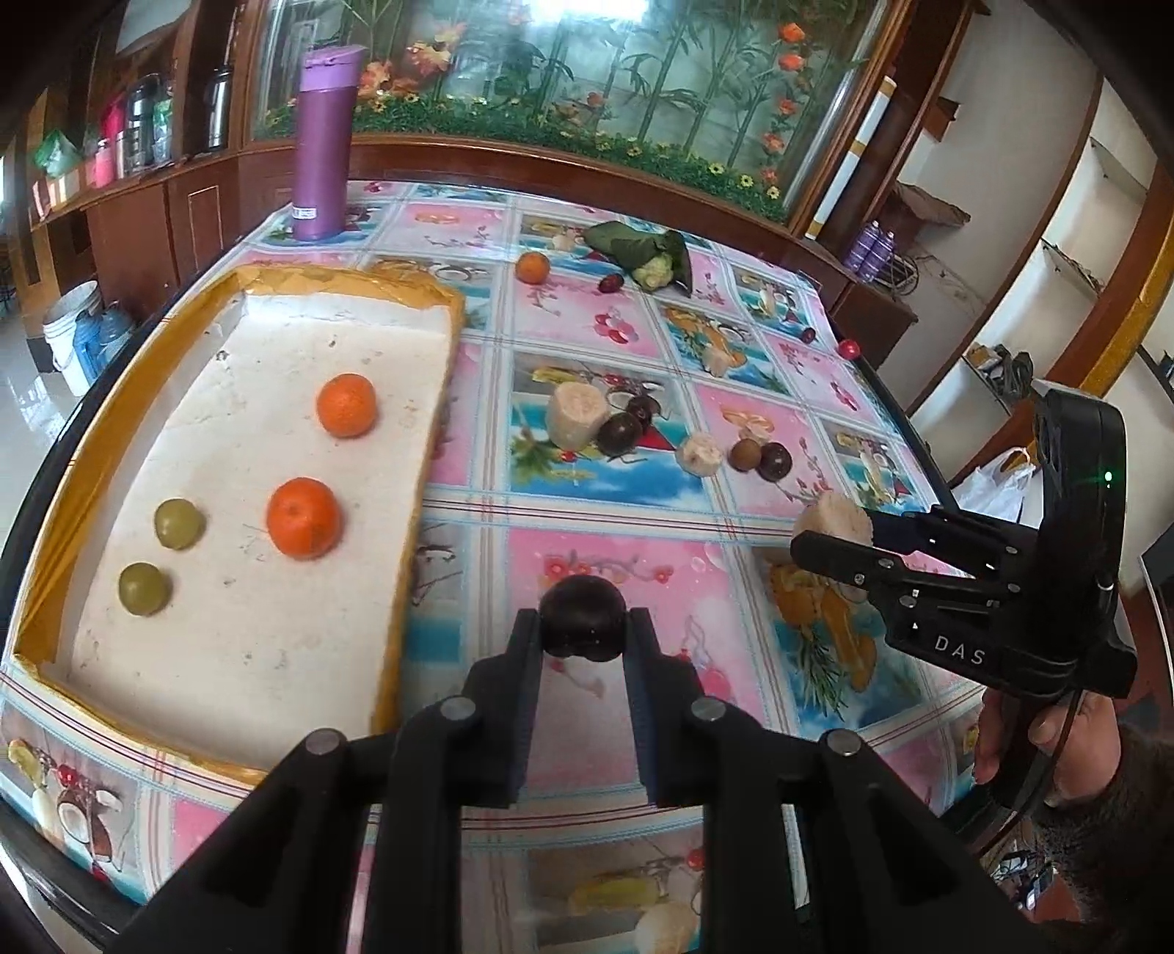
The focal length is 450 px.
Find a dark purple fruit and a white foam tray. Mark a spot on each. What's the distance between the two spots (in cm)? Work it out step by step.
Dark purple fruit: pixel (585, 613), depth ≈ 11.3 cm
White foam tray: pixel (243, 623), depth ≈ 14.9 cm
Difference in the image plane ≈ 14.8 cm
Depth difference = 14.9 - 11.3 = 3.6 cm
Straight-line distance = √(difference in the image plane² + depth difference²) = √(14.8² + 3.6²) = 15.2 cm
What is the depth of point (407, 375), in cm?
26.0
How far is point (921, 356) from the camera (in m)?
1.274
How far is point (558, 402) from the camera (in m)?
0.242
